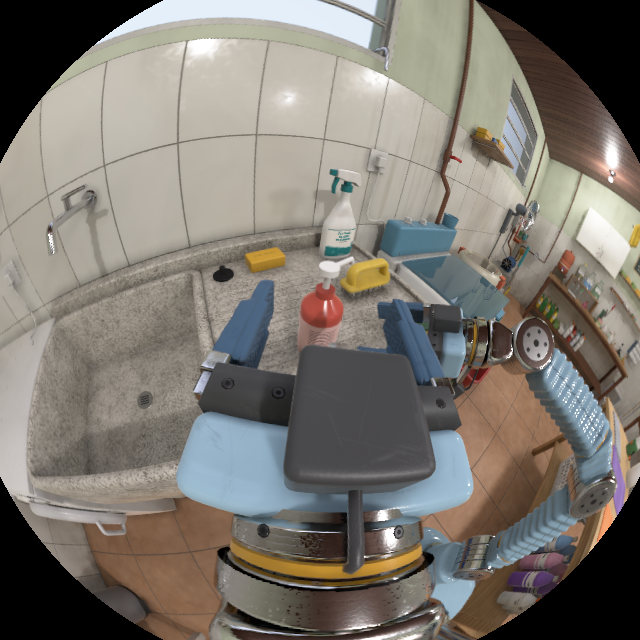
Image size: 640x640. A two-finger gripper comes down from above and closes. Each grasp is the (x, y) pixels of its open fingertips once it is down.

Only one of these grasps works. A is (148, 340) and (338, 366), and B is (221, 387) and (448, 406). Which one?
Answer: B

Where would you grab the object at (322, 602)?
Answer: [[235, 481], [439, 478]]

